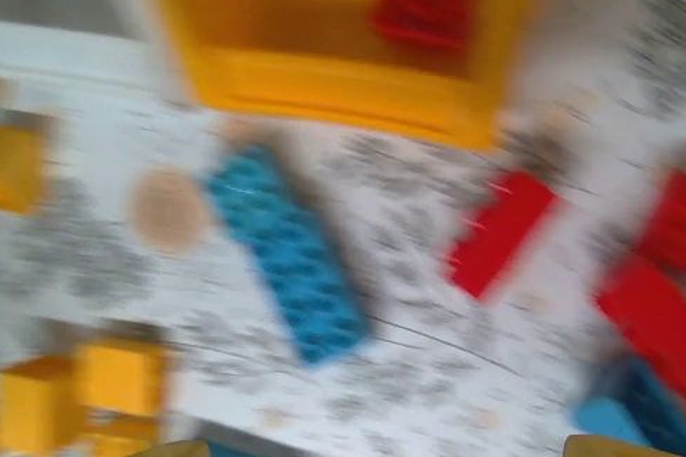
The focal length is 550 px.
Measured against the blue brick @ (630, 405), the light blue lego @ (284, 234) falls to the left in the image.
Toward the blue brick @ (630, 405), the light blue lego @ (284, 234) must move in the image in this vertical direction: down.
